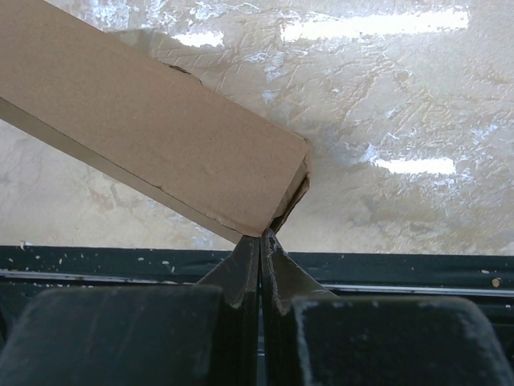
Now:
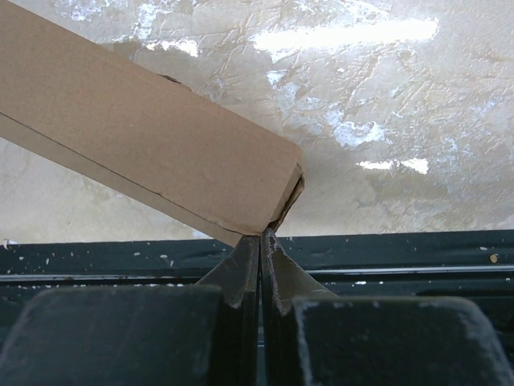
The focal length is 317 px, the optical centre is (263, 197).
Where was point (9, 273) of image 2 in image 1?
[27, 269]
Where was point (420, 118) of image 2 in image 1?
[417, 140]
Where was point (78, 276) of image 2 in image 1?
[87, 276]
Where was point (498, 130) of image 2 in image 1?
[501, 154]
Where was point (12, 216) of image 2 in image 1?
[27, 220]
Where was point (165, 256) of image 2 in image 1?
[167, 263]
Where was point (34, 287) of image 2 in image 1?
[47, 285]
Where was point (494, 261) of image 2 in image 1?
[496, 285]
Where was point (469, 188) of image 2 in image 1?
[468, 212]
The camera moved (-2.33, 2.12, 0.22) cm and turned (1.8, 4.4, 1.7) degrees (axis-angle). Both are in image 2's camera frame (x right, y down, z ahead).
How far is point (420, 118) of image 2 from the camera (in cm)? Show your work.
Match in image 1: (417, 140)
Lens distortion: small
Without the rotation = (417, 140) rotated by (-1.8, -4.4, -1.7) degrees = (386, 148)
Parallax in x = 386 − 420 = -34 px
Pixels from centre = 386 − 263 = 123 px
Depth = (focal length × move right − pixels from centre × move ahead) / parallax = (317 × (-2.33) − 123 × 0.22) / (-34) = (-738.61 − 27.06) / (-34) = -765.67 / (-34) = 22.5 cm
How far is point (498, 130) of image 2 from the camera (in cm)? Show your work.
Match in image 1: (501, 154)
Lens distortion: small
Without the rotation = (501, 154) rotated by (-1.8, -4.4, -1.7) degrees = (463, 160)
Parallax in x = 463 − 498 = -35 px
Pixels from centre = 463 − 263 = 200 px
Depth = (focal length × move right − pixels from centre × move ahead) / parallax = (317 × (-2.33) − 200 × 0.22) / (-35) = (-738.61 − 44) / (-35) = -782.61 / (-35) = 22.4 cm
